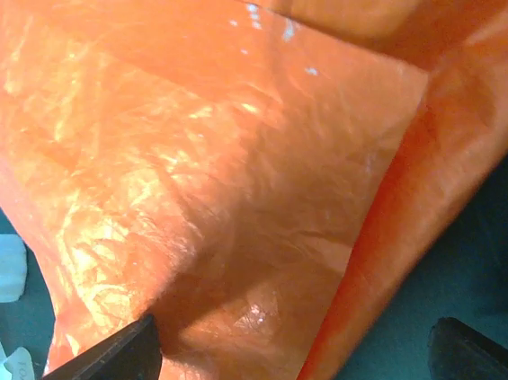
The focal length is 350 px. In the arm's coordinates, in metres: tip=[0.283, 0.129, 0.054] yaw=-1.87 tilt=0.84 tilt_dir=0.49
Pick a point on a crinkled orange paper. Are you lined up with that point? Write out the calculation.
Crinkled orange paper: at (199, 148)
Where the gripper would land if lowered straight down: (294, 339)
Offset right in the image ≈ -0.017 m
Offset up in the image ≈ 0.052 m
Image right, in the arm's axes = (cos(yaw), sin(yaw)) = (cos(-1.87), sin(-1.87)) = (-0.295, -0.956)
Image up, in the arm's axes = (-sin(yaw), cos(yaw)) = (0.956, -0.295)
Move = offset right × image right + offset up × image up = -0.017 × (-0.295, -0.956) + 0.052 × (0.956, -0.295) = (0.055, 0.001) m
Target = tip + move = (0.283, 0.129) + (0.055, 0.001) = (0.338, 0.130) m
Distance to move = √(0.055² + 0.001²) = 0.055 m
Lined up (within 0.02 m)? 0.055 ≥ 0.02, so no
